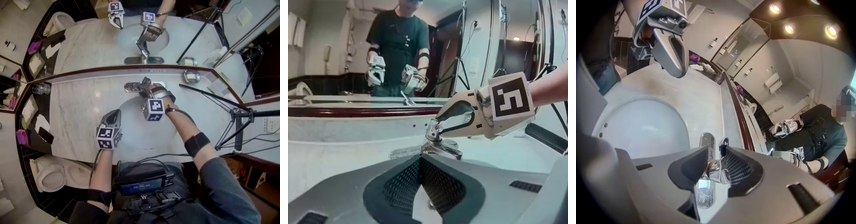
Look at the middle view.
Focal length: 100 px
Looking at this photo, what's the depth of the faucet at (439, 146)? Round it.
~29 cm
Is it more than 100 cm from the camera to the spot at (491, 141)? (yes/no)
no
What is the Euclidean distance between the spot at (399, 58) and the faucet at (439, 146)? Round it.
~77 cm
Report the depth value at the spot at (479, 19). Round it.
~76 cm
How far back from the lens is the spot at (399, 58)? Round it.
~76 cm
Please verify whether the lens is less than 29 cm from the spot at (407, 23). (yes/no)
no
